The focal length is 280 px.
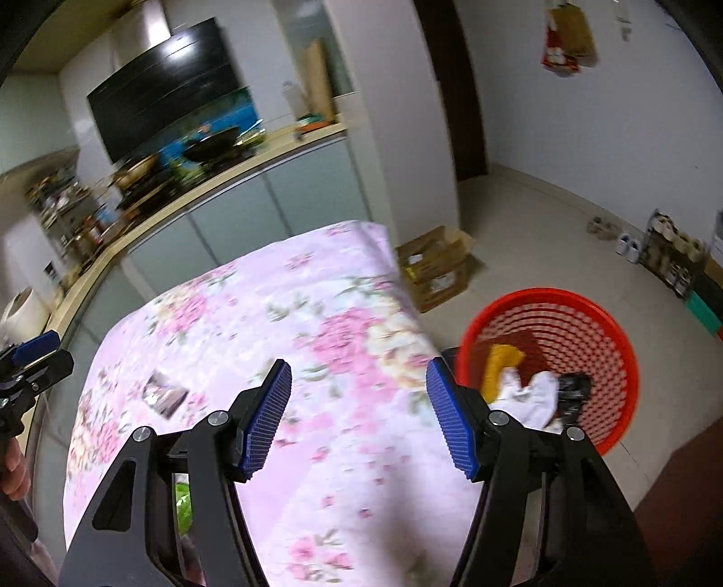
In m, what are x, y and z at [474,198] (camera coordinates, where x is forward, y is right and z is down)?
(1.813, 0.839, -0.712)

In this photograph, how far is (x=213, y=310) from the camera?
39.8cm

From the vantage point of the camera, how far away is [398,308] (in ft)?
1.010

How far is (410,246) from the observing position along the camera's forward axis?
3.778 ft

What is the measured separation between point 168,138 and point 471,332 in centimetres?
176.8

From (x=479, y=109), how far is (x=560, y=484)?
98.87 inches

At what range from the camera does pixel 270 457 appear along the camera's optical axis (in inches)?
8.38

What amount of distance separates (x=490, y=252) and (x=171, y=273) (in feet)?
5.262

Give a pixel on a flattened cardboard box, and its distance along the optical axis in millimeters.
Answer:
[436, 266], 1076 millimeters

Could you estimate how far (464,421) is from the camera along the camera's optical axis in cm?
7.5

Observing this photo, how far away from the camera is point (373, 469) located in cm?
18.5

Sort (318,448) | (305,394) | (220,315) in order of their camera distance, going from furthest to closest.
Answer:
(220,315) → (305,394) → (318,448)

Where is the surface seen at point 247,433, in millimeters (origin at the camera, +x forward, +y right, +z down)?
(70, -33, 40)

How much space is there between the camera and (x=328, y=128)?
101.0 cm

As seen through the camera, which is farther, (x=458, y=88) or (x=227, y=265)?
(x=458, y=88)

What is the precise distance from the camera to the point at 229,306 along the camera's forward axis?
39.3cm

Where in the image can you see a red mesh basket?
(583, 325)

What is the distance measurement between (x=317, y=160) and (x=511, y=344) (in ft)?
3.481

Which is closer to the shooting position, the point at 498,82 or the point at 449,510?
the point at 449,510
